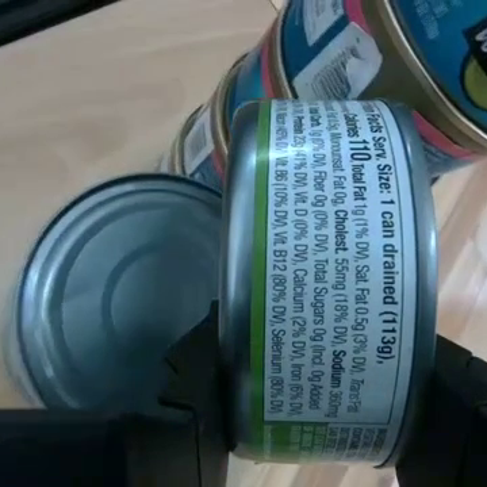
How much is the width of the green-labelled tin at (329, 276) (mm)? Roughly is fine.
Answer:
36 mm
What's the real length of the green-labelled tin at (329, 276), longest dimension (mm)? Roughly is fine.
Answer:
70 mm
